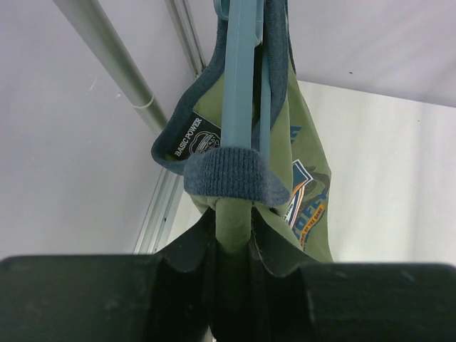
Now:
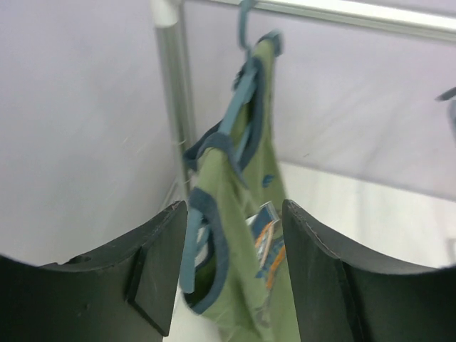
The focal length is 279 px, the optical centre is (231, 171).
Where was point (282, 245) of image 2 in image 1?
[317, 206]
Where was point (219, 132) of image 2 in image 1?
moved
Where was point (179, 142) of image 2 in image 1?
[144, 104]
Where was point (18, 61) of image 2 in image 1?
out of view
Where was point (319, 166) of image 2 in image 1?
[368, 85]
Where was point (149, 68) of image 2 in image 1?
out of view
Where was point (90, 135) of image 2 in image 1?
[19, 97]
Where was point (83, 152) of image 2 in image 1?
[15, 127]
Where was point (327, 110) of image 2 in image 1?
[391, 1]
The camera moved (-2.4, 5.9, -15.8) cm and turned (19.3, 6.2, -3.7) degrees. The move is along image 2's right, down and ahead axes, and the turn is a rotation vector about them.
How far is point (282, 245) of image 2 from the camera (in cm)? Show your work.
In image 1: (317, 206)
Lens distortion: small
With the camera's turn undone = (317, 206) rotated by (-19.3, -6.2, 3.7) degrees = (286, 312)
Shift in y = 312 - 245 = 67 px
Pixels from centre = 312 - 171 = 141 px
Depth = (focal length * move down - pixels from centre * move ahead) / shift = (279 * 5.9 - 141 * (-15.8)) / 67 = (1646.1 - (-2227.8)) / 67 = 3873.9 / 67 = 57.8 cm
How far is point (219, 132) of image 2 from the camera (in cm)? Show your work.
In image 1: it moved, so can't triangulate
Depth by eye: about 26.4 cm
